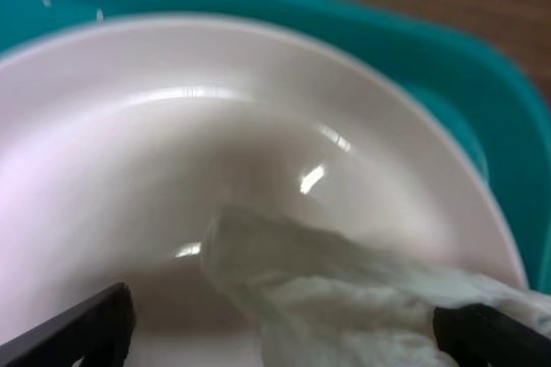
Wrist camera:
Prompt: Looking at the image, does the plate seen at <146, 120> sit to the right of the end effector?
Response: No

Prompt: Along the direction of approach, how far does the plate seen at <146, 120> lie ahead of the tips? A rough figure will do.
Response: Close to 2 centimeters.

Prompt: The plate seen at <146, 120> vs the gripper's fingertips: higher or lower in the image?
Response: The plate seen at <146, 120> is higher in the image.

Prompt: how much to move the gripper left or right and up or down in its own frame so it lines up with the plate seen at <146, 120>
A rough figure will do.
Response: The gripper should go 4 centimeters left and 5 centimeters up.

